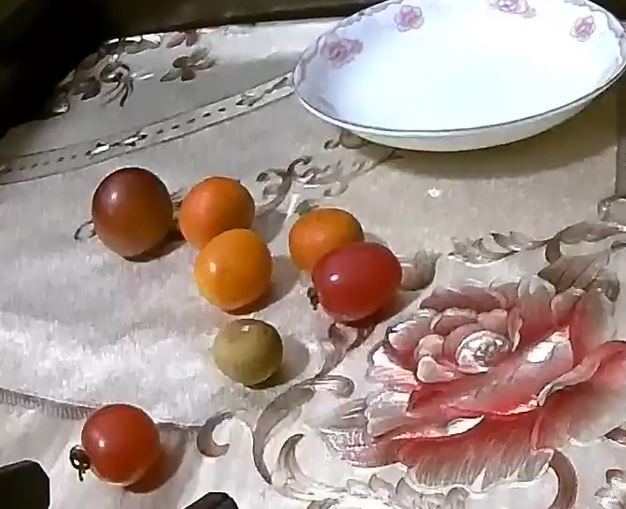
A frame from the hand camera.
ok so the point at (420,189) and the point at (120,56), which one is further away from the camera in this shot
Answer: the point at (120,56)
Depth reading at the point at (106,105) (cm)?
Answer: 48.0 cm
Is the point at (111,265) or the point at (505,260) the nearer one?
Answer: the point at (505,260)
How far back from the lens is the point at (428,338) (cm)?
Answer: 25.0 cm
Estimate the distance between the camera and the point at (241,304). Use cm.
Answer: 28.2 cm
